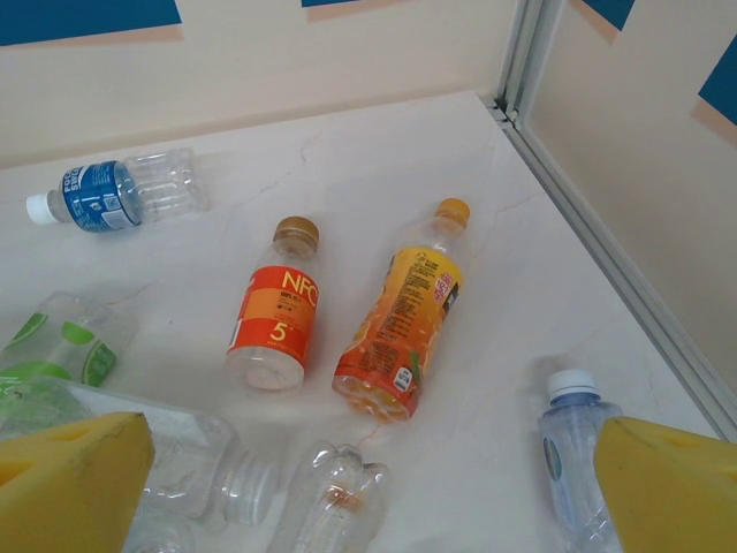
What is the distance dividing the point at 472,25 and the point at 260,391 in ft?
1.577

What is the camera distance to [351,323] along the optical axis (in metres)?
0.393

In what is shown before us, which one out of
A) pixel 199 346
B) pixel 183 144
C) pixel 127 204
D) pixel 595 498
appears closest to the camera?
pixel 595 498

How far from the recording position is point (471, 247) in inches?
17.36

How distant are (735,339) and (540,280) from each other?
0.544 feet

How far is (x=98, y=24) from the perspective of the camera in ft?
1.445

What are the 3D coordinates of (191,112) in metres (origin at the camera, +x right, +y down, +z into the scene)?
(-0.207, -0.195, 0.534)

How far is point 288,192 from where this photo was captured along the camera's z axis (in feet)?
1.606

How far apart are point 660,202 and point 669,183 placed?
0.021 meters

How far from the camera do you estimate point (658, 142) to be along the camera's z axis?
421mm

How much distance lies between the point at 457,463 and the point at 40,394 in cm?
29.1

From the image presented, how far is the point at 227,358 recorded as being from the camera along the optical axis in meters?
0.320

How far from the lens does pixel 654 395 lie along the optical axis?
1.147 feet

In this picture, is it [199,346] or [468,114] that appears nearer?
[199,346]

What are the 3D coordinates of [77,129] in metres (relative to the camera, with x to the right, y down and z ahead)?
(-0.331, -0.169, 0.515)

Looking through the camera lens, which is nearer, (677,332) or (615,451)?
(615,451)

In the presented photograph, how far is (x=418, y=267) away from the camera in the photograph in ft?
1.150

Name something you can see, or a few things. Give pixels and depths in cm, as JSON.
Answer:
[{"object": "blue-label bottle", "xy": [116, 194], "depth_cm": 41.7}, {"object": "orange-label bottle", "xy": [278, 322], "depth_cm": 32.5}]
